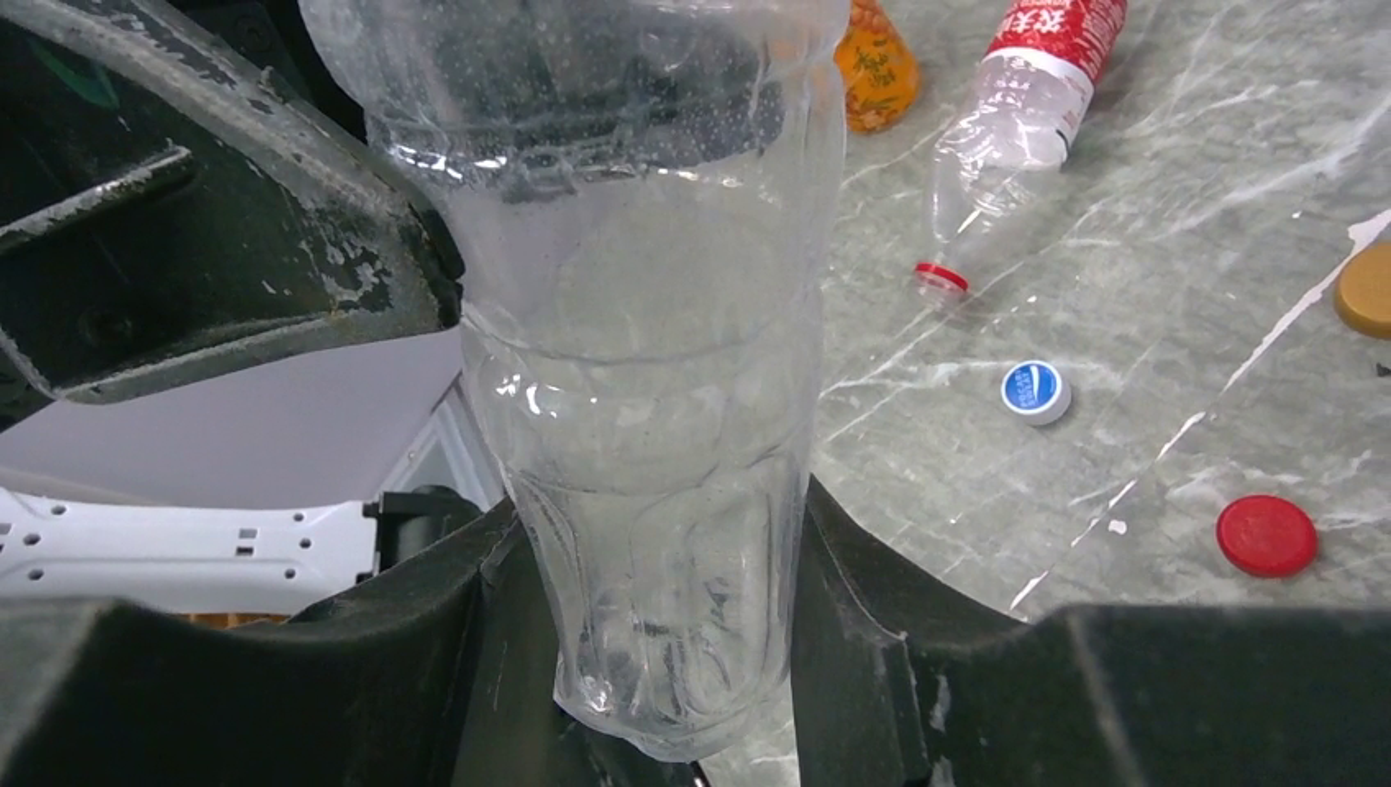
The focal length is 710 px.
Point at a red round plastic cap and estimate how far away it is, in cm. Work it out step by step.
Pixel: (1267, 536)
Endpoints: (1266, 495), (1266, 576)
Apparent size = 576 − 495 = 81 px
Real size ≈ 3.1 cm
Depth = focal length × real size / apparent size = 710 × 3.1 / 81 = 27.2 cm
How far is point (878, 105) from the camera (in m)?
0.468
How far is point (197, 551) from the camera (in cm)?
38.4
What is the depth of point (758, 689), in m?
0.122
